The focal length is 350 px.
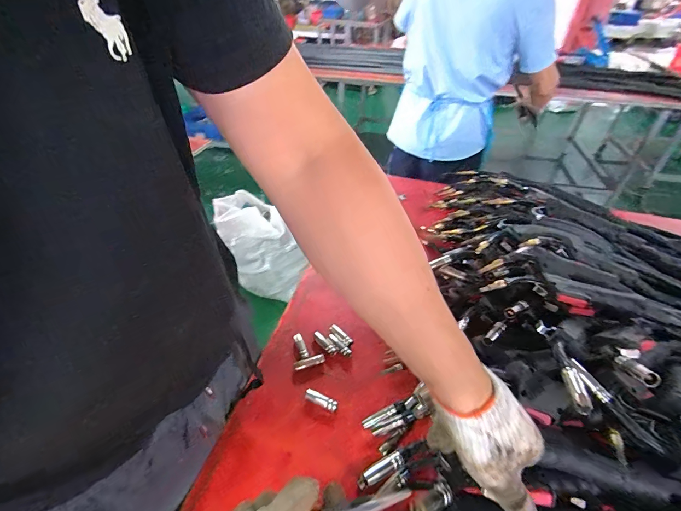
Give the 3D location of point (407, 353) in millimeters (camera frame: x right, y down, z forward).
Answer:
(59, 86, 303)

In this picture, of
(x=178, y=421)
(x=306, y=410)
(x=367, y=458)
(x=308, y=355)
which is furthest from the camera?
(x=308, y=355)

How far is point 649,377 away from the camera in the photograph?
1.144ft

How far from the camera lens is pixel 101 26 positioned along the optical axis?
0.156 metres

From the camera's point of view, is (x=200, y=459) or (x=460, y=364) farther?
(x=200, y=459)

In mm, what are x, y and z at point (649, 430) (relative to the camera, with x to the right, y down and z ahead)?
(336, 190, 376)

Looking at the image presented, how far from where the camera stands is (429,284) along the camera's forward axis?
11.42 inches

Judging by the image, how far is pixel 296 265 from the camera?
64.83 inches

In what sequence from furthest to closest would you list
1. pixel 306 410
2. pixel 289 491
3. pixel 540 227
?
pixel 540 227 → pixel 306 410 → pixel 289 491

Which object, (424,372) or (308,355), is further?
(308,355)

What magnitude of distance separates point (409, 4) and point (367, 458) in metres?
1.280

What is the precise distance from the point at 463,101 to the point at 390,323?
105.2 centimetres

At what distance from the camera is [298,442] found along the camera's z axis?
51.7cm

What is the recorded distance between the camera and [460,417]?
284 mm

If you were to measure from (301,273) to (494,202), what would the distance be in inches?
40.75

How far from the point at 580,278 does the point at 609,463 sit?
0.284 m

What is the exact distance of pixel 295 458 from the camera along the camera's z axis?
502 millimetres

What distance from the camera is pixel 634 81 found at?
202.5cm

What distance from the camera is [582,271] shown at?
57.5 centimetres

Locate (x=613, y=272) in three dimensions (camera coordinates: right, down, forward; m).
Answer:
(0.475, 0.029, 0.601)

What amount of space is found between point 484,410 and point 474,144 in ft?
3.455

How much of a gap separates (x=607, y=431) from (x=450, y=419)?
0.738ft

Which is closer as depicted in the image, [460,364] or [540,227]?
[460,364]
